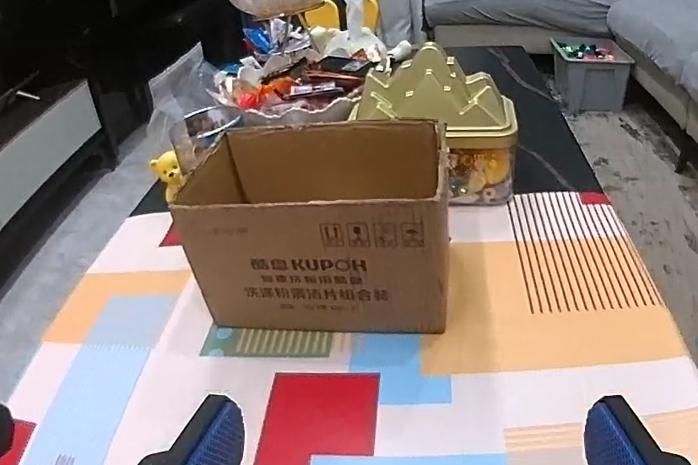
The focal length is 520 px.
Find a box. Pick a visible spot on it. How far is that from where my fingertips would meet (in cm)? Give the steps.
Where the fingertips would meet: at (419, 399), depth ≈ 12.9 cm
Box: at (305, 224), depth ≈ 40.2 cm
Ahead = object depth − fingertip depth = 40.2 − 12.9 = 27.3 cm
Right of the fingertips ≈ -8.6 cm
Down from the fingertips ≈ -6.0 cm
Distance = √(ahead² + right² + down²) = √(27.3² + (-8.6)² + (-6.0)²) = 29.2 cm
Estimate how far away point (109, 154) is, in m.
1.755
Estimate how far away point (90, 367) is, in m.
0.462
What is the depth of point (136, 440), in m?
0.393
